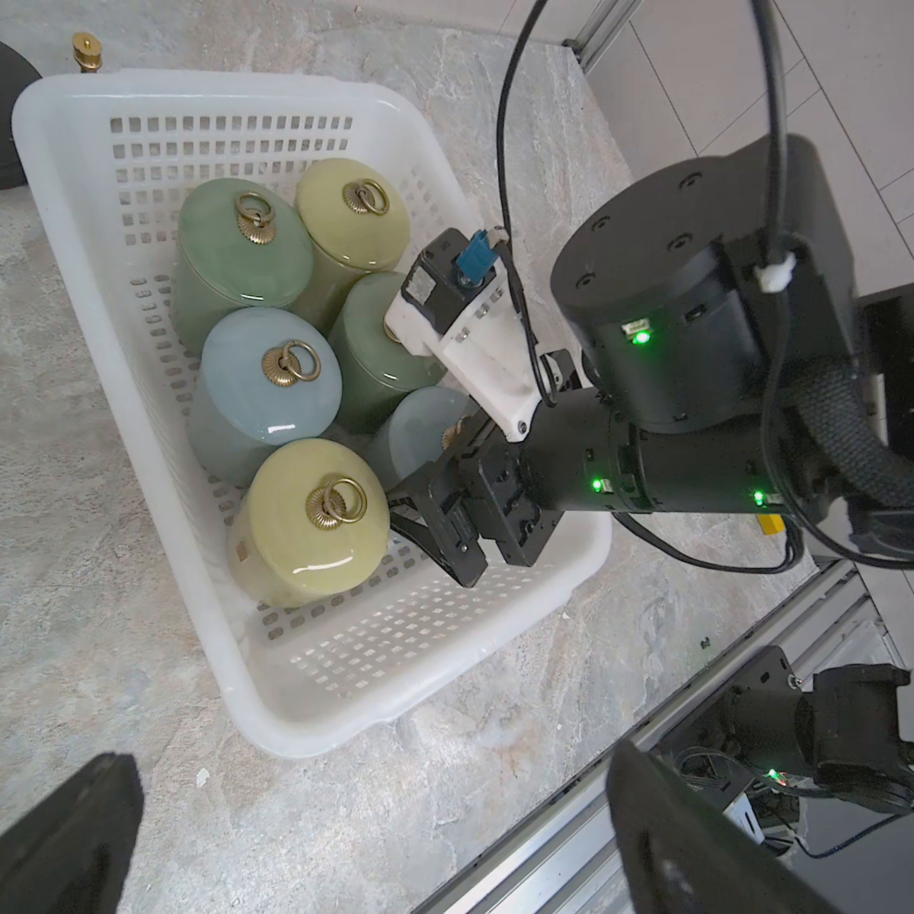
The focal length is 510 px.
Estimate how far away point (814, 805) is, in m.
0.484
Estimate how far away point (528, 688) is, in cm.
40.2
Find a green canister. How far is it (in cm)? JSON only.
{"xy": [242, 261], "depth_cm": 29.9}
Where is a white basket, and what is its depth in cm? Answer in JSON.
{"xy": [324, 668], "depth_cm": 28.9}
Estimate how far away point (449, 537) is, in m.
0.263
